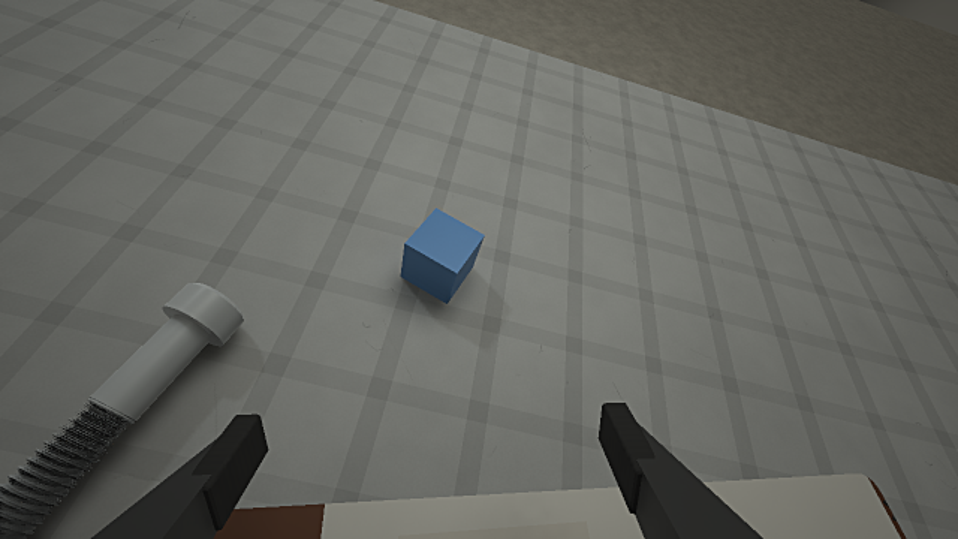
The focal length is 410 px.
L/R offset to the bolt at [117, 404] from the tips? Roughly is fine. Left: 10 centimetres
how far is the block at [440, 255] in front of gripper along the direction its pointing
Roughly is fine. Approx. 8 centimetres
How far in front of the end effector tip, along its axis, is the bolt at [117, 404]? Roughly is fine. Approx. 2 centimetres
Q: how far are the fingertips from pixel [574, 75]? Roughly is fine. Approx. 34 centimetres
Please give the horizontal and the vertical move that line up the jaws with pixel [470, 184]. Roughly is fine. Right: 1 centimetre, then up: 4 centimetres
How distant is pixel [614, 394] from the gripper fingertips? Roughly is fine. Approx. 11 centimetres
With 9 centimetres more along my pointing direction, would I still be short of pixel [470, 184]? Yes
